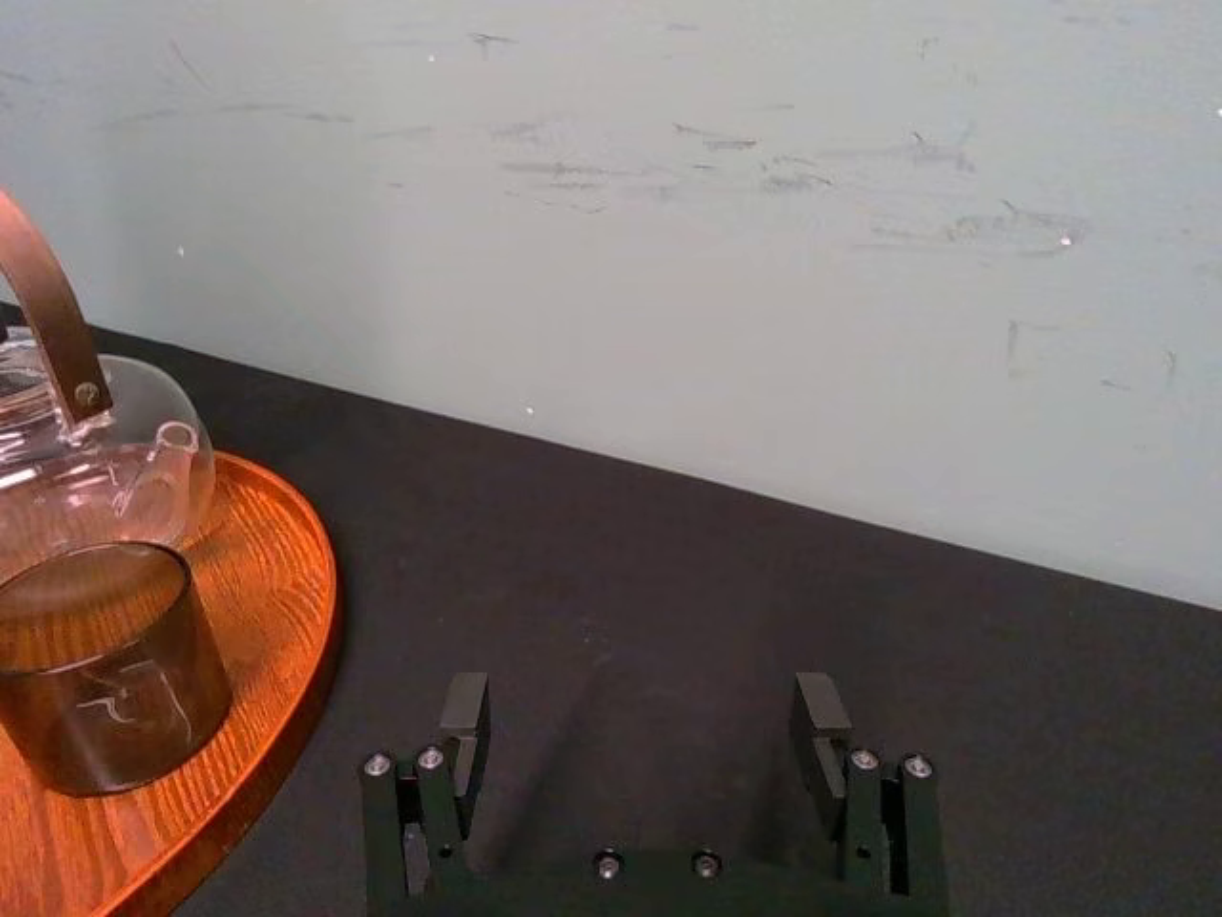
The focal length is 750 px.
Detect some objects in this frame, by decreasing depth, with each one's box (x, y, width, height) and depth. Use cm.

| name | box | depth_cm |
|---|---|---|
| round wooden tray | [0, 453, 338, 464] | 36.0 |
| clear glass teapot | [0, 189, 214, 392] | 30.8 |

